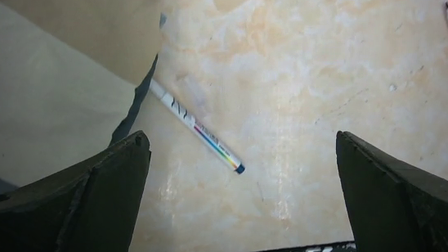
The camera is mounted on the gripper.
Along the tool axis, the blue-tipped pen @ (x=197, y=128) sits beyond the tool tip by 8 centimeters.
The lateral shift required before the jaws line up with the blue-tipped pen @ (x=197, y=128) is 4 centimeters left.
